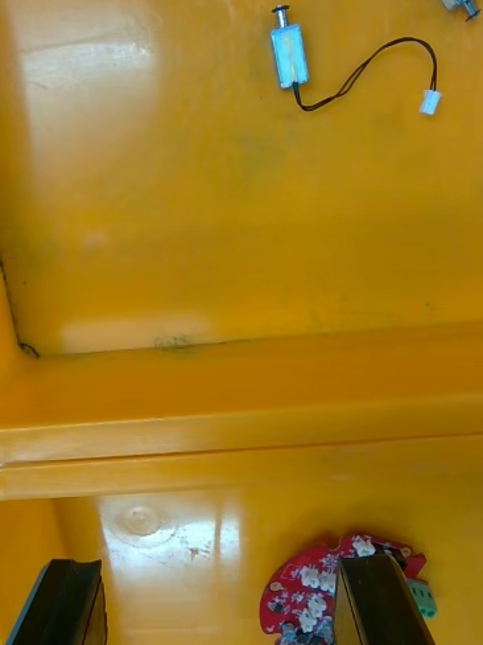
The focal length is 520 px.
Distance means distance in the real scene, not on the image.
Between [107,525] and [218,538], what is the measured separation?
0.061m

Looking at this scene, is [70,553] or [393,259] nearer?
[393,259]

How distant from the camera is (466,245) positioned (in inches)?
9.00

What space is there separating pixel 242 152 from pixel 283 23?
50mm

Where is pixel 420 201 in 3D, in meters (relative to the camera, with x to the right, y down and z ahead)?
(0.076, -0.051, 0.224)

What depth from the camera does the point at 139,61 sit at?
0.690 feet

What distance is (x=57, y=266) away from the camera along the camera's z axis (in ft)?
0.775

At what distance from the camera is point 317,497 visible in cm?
26.8

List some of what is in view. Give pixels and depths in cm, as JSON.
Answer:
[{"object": "yellow plastic bin", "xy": [240, 468], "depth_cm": 19.0}, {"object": "round red circuit board", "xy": [312, 594], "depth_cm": 26.7}]

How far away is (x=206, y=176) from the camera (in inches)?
8.77

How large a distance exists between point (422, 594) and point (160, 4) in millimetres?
305

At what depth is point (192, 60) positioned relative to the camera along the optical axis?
210 millimetres

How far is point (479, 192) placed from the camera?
22.2cm

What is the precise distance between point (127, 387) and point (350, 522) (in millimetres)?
144

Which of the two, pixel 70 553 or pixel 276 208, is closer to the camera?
pixel 276 208

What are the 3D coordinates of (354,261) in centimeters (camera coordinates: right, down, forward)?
(5.0, -2.7, 23.2)

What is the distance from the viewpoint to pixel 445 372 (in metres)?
0.197

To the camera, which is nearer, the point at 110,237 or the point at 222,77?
the point at 222,77
